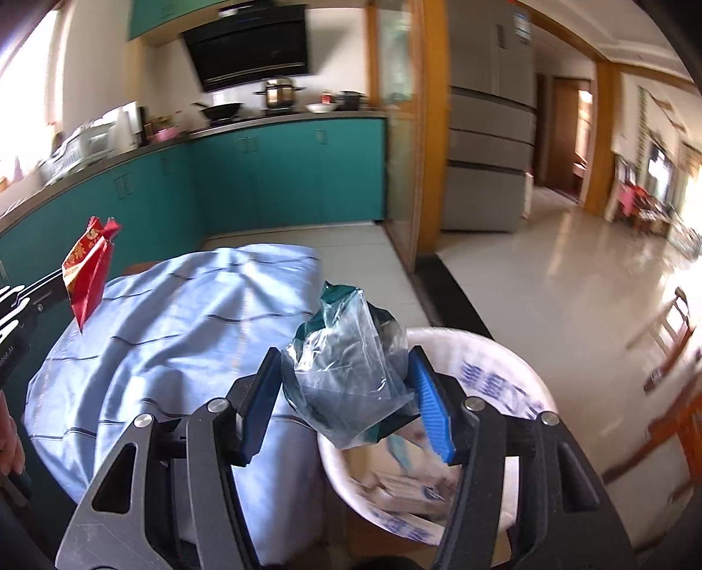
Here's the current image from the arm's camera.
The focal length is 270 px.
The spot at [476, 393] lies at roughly 1.2 ft from the camera.
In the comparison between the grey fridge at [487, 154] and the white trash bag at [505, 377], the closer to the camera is the white trash bag.
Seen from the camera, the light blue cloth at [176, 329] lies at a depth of 1.2 ft.
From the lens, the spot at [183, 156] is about 4.5 ft away.
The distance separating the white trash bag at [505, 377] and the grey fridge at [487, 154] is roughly 5.5 ft.
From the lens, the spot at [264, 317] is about 1.3 ft away.
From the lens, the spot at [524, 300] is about 3.9 ft away.
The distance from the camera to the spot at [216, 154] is 4.9 ft.
